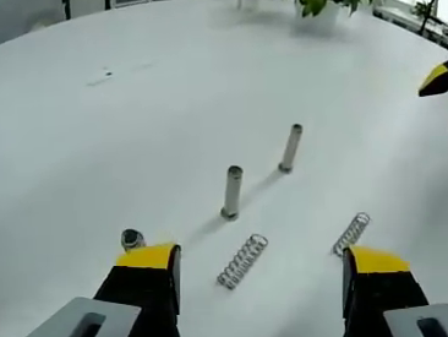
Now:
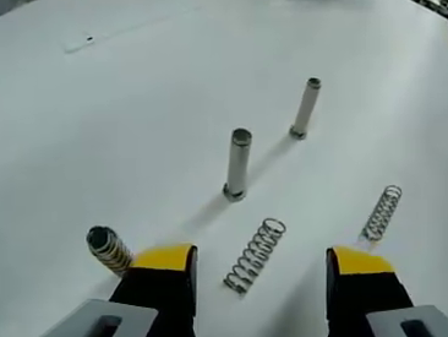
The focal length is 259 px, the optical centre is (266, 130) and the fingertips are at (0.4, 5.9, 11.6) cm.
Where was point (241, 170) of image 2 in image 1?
[235, 198]
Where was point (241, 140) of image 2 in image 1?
[235, 174]
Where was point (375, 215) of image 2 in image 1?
[345, 235]
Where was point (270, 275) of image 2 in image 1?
[255, 277]
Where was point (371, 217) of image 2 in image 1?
[341, 237]
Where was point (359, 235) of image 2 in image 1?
[330, 252]
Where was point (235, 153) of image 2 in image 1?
[231, 184]
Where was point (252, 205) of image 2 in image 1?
[244, 224]
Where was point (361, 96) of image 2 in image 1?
[347, 134]
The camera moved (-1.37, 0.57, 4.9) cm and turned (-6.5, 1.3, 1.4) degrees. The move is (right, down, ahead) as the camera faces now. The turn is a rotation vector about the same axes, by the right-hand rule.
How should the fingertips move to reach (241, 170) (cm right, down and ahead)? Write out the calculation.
In image 1: (235, 198)
Lens distortion: too large to triangulate
Depth ≈ 15.8 cm
Right of the camera = (x − centre x) × depth / focal length = (241 − 266) × 15.8 / 259 = -1.5 cm
Down from the camera = (y − centre y) × depth / focal length = (170 − 130) × 15.8 / 259 = 2.4 cm
From the fingertips = (right, down, depth) − fingertips = (-1.5, 2.4, 15.8) − (0.4, 5.9, 11.6) = (-1.9, -3.5, 4.2) cm
Between the fingers? no
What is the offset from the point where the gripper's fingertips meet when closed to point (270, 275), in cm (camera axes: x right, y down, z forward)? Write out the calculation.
In image 1: (255, 277)
Lens distortion: too large to triangulate
Depth ≈ 14.1 cm
Right of the camera ≈ 0.2 cm
Down from the camera ≈ 8.8 cm
From the fingertips = (right, down, depth) − fingertips = (0.2, 8.8, 14.1) − (0.4, 5.9, 11.6) = (-0.2, 2.9, 2.5) cm
Between the fingers? no
